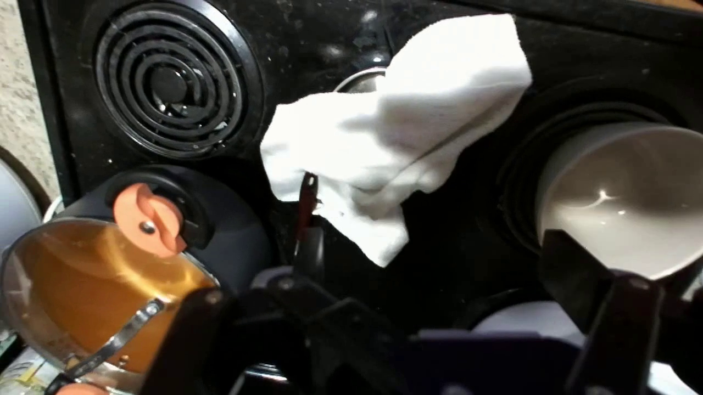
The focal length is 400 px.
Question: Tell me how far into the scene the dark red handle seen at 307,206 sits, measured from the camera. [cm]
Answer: 45.5 centimeters.

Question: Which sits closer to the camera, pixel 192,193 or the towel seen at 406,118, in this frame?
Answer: Pixel 192,193.

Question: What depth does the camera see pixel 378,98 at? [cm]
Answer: 37.9 centimeters.

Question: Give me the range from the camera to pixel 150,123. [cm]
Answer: 43.4 centimeters.

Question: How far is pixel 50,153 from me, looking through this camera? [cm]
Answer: 50.2 centimeters.

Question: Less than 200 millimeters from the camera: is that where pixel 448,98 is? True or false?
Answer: False.

